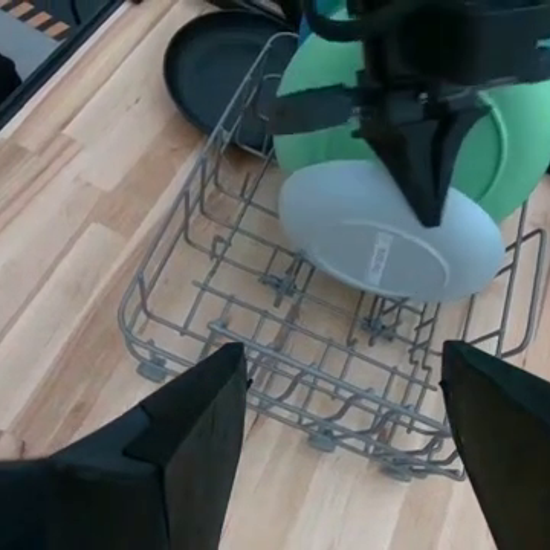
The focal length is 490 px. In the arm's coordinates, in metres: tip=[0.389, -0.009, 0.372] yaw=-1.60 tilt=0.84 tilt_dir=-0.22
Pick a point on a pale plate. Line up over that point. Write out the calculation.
Pale plate: pixel (385, 251)
Going straight down, the gripper lands at: (223, 481)
Offset right in the image ≈ 0.101 m
Offset up in the image ≈ 0.152 m
Image right, in the arm's axes = (cos(yaw), sin(yaw)) = (cos(-1.60), sin(-1.60)) = (-0.029, -1.000)
Image up, in the arm's axes = (-sin(yaw), cos(yaw)) = (1.000, -0.029)
Move = offset right × image right + offset up × image up = 0.101 × (-0.029, -1.000) + 0.152 × (1.000, -0.029) = (0.149, -0.105) m
Goal = tip + move = (0.389, -0.009) + (0.149, -0.105) = (0.538, -0.114) m
Distance to move = √(0.149² + (-0.105)²) = 0.182 m
Already lined up (within 0.02 m)? 0.182 ≥ 0.02, so no
